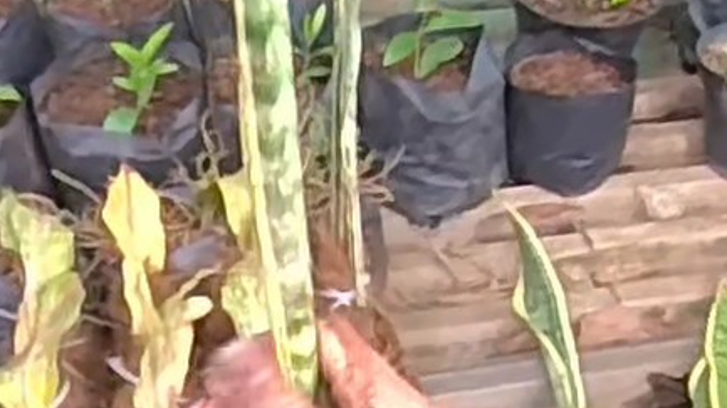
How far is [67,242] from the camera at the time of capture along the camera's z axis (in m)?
0.951

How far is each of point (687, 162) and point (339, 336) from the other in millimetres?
907

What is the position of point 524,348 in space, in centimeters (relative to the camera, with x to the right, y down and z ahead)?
(14.2, 12.7, 105.9)

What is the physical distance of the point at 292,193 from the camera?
0.387 m

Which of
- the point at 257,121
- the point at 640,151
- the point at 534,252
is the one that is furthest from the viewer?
the point at 640,151

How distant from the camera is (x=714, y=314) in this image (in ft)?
3.502

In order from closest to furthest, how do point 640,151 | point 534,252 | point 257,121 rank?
point 257,121
point 534,252
point 640,151

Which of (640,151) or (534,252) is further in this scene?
(640,151)

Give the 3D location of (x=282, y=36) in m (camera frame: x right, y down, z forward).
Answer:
(-0.024, -0.051, 0.373)

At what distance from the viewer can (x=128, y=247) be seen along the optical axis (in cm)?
95.8

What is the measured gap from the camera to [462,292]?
1.122m

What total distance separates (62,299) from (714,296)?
563 mm

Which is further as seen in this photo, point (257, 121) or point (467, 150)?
point (467, 150)

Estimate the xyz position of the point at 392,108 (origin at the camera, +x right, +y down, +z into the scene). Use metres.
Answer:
(0.027, -0.089, 1.135)

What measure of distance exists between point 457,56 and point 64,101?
0.368 m

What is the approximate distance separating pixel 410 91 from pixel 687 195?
0.311 meters

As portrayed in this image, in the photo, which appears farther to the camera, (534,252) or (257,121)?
(534,252)

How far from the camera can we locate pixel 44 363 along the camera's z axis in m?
0.862

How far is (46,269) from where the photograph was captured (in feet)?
3.064

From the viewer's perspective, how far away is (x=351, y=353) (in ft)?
1.306

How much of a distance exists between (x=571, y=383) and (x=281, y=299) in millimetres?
653

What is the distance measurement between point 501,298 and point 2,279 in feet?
1.418

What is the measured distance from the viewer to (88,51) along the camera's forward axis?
119.4cm
